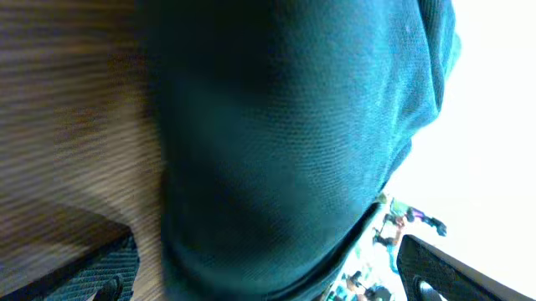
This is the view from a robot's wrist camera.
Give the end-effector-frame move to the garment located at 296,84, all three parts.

0.3 inches right, 2.3 inches up and 0.2 inches back.

